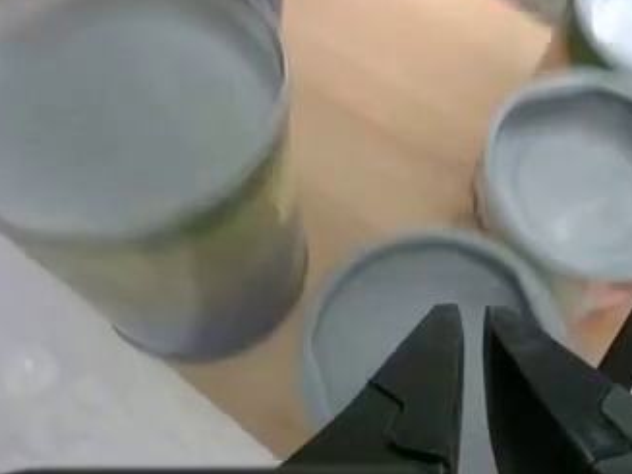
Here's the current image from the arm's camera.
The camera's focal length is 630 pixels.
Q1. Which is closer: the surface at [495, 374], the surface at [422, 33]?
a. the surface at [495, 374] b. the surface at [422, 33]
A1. a

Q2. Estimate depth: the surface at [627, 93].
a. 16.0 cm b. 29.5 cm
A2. a

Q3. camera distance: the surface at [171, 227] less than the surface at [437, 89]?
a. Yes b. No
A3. a

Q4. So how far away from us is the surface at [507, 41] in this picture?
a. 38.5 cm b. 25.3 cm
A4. b

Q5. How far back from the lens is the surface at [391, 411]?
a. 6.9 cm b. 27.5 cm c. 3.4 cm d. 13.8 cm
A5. a

